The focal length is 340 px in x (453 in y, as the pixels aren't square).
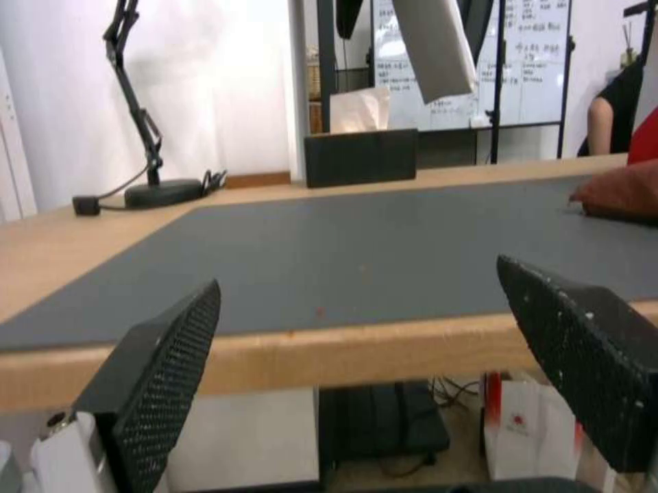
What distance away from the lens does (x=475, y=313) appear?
240mm

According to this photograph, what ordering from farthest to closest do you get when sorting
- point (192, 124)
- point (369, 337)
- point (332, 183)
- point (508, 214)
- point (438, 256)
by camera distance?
point (192, 124), point (332, 183), point (508, 214), point (438, 256), point (369, 337)

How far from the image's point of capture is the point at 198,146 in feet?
2.961

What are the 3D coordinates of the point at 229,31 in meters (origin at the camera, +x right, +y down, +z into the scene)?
(-0.243, -0.402, 0.826)

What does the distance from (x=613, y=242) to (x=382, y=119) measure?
452 mm

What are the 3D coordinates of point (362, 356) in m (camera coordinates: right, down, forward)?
(0.024, 0.057, 0.233)

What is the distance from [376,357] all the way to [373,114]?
1.736 ft

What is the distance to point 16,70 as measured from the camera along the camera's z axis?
0.832m

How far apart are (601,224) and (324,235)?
0.321 metres

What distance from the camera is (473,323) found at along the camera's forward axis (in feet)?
0.774

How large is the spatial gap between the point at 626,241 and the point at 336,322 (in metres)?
0.310

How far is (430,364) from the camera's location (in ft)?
0.772

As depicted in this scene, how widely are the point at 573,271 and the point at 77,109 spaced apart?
110.7cm

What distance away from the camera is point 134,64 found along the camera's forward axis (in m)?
0.857

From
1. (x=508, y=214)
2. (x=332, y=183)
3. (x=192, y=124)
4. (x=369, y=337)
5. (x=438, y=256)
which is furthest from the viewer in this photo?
(x=192, y=124)

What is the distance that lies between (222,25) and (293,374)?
2.647ft

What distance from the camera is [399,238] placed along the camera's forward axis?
393 mm

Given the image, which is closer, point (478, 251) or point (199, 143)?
point (478, 251)

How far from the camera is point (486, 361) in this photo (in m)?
0.237

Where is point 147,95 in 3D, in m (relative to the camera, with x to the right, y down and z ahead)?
(-0.473, -0.299, 0.873)

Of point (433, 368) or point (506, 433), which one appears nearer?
point (433, 368)

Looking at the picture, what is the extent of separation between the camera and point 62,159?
90.1 centimetres

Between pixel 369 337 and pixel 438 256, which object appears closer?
pixel 369 337
